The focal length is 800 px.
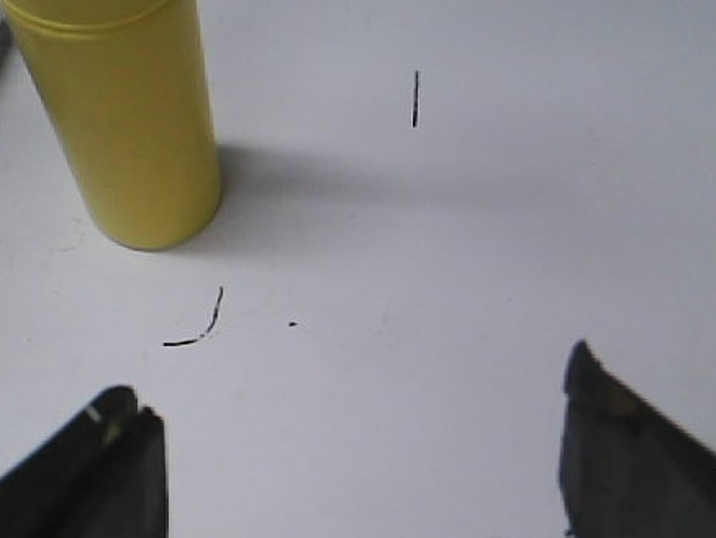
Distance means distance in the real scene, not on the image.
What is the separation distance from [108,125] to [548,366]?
211mm

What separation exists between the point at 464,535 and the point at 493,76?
23.9 cm

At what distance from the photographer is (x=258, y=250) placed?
378 millimetres

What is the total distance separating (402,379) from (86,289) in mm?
146

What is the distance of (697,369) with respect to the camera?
0.365 metres

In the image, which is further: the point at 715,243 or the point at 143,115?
the point at 715,243

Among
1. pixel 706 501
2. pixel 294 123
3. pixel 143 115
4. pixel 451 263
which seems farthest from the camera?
pixel 294 123

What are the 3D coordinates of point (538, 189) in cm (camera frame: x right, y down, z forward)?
(9.0, -4.0, 40.5)

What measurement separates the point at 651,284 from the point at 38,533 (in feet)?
1.145

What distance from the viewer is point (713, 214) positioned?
0.404 meters

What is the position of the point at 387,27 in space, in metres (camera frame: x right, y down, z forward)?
(0.017, -0.136, 0.448)

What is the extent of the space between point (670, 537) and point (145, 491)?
64mm

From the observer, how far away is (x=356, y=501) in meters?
0.329

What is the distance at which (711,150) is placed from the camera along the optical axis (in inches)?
16.66

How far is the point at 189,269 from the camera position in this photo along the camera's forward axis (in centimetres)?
37.0

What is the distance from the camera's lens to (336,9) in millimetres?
451

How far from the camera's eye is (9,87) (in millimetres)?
408

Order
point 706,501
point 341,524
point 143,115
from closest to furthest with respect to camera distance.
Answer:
point 706,501 < point 143,115 < point 341,524

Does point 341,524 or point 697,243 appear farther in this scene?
point 697,243

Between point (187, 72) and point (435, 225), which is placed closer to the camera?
point (187, 72)

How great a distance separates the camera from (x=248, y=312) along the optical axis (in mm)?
363

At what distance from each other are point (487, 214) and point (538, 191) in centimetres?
3.0

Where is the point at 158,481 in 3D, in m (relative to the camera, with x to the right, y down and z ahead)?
(-0.028, 0.029, 0.115)
